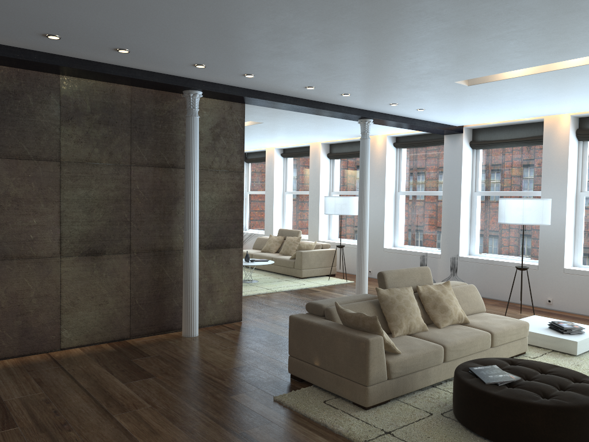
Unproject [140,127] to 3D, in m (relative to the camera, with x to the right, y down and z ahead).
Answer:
(-1.77, -1.08, 5.87)

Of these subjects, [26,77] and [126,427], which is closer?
[126,427]

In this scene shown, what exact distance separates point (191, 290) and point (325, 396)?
94.0 inches

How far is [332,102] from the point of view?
701 centimetres

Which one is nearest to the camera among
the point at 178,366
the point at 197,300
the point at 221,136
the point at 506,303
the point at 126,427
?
the point at 126,427

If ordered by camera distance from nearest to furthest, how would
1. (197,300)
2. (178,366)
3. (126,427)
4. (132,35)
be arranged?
(126,427), (132,35), (178,366), (197,300)

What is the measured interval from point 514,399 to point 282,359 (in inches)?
97.2

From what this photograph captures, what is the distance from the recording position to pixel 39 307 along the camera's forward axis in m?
5.28

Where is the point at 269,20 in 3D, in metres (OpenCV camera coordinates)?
(-0.19, -1.51, 3.84)

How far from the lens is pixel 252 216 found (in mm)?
15026

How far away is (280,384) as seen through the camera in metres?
4.57

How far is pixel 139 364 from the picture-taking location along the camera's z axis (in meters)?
5.05

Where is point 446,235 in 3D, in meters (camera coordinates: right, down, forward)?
(2.82, 0.26, 9.45)

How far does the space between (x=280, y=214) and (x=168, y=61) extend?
350 inches

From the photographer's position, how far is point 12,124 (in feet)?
16.6

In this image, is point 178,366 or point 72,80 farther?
point 72,80

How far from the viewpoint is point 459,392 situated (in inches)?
148

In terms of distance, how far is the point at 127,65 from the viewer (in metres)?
5.24

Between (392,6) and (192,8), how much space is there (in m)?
1.41

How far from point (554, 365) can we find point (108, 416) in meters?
3.52

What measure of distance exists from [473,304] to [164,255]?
3643 mm

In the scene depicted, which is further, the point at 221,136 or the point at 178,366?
the point at 221,136

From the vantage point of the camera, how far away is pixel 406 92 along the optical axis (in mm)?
6290
